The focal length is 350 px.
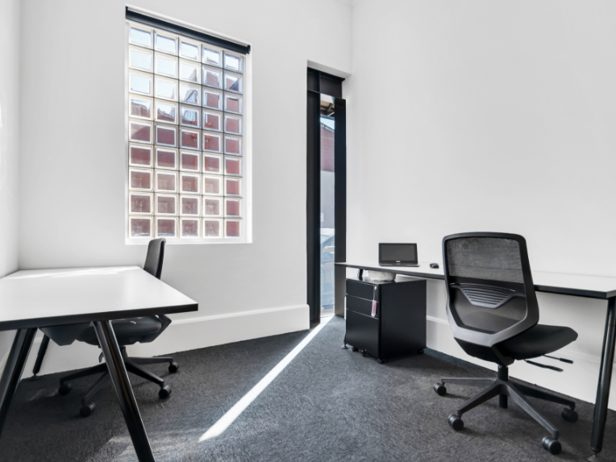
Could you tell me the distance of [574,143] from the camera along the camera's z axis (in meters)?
2.23

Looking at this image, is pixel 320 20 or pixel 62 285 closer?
pixel 62 285

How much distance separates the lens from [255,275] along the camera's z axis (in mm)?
3337

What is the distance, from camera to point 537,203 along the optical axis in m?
2.41

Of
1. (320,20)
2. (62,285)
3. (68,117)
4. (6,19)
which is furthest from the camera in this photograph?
(320,20)

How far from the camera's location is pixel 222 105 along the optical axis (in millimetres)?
3295

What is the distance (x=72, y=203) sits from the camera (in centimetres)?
251

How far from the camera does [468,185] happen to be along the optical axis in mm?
2828

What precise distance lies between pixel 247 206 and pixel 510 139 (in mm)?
2242

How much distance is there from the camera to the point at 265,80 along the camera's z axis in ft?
11.2

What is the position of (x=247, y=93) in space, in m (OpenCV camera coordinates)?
(-0.60, -1.34, 3.41)

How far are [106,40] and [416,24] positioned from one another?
266cm

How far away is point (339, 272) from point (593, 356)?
2.36 metres

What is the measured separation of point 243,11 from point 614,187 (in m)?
3.23

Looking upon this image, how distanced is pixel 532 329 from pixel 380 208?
1924 millimetres

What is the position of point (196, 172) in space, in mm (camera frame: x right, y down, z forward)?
(-1009, -523, 3139)

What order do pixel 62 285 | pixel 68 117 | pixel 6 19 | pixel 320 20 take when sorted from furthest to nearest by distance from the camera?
pixel 320 20
pixel 68 117
pixel 6 19
pixel 62 285

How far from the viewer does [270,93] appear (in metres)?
3.44

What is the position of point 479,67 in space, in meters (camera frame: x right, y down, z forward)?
(1.31, -1.26, 2.76)

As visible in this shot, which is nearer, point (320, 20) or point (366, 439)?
point (366, 439)

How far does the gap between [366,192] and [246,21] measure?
204cm

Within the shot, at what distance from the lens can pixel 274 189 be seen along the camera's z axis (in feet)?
11.3

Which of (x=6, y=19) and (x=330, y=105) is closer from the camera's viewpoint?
(x=6, y=19)
